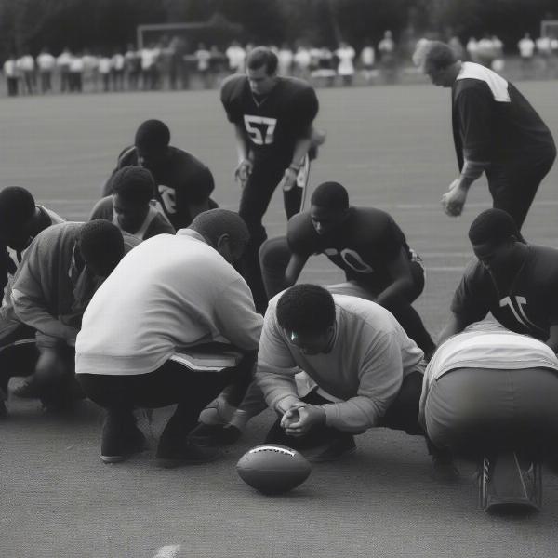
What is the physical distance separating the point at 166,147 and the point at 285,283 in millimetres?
1494

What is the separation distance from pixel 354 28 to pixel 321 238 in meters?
71.3

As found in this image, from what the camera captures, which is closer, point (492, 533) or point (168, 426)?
point (492, 533)

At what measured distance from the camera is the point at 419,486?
6098 millimetres

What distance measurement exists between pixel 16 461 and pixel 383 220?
9.14 ft

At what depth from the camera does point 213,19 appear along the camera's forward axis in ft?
238

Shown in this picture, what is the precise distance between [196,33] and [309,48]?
616 centimetres

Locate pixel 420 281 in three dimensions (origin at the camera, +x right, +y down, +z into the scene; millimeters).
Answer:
(951, 16, 8508)

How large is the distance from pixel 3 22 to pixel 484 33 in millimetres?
28198

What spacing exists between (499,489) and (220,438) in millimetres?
1760

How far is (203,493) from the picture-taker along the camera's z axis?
19.7 ft

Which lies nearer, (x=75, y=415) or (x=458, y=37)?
(x=75, y=415)

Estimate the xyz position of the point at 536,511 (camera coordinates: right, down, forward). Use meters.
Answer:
(1.14, 1.03, 5.61)

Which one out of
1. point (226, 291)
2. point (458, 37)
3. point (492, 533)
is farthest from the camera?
point (458, 37)

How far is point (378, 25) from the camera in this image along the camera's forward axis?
7756cm

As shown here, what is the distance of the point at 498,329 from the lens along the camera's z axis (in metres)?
6.25

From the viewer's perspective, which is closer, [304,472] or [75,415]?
[304,472]

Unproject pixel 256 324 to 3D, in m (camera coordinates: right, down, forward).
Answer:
(-0.12, 0.23, 6.50)

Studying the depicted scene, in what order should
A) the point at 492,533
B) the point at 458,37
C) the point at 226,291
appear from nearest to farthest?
the point at 492,533, the point at 226,291, the point at 458,37

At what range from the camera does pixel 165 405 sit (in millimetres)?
6465

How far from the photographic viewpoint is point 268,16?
78875mm

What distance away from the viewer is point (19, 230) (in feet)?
25.1

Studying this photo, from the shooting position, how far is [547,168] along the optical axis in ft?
29.5
